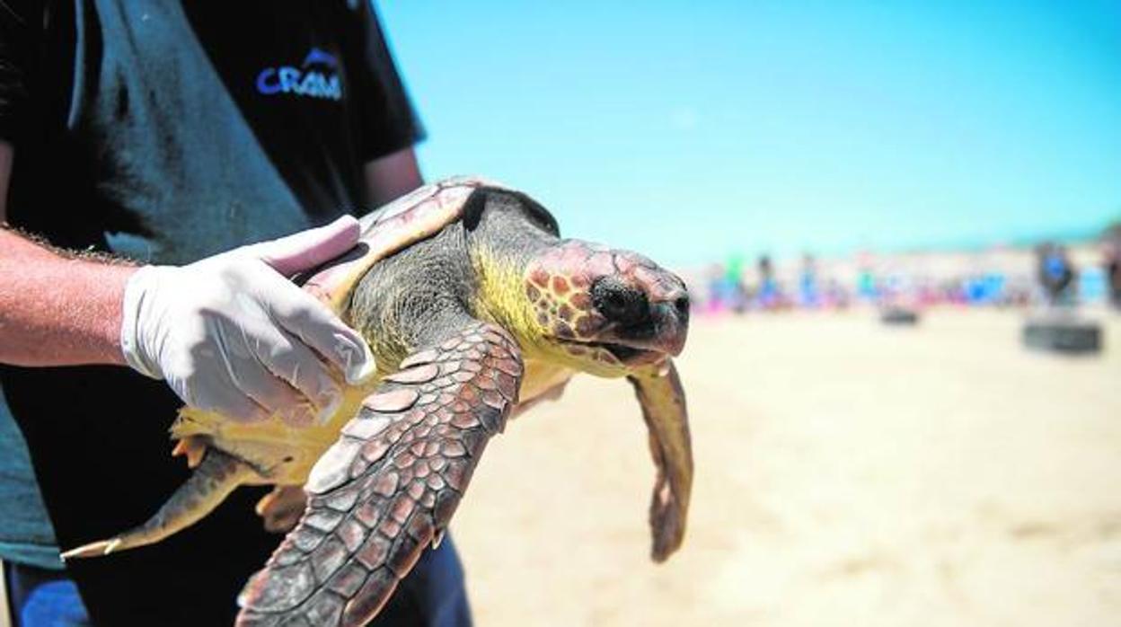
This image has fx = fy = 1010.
depth of the white latex glove
Use metres.
Answer: 0.701 metres
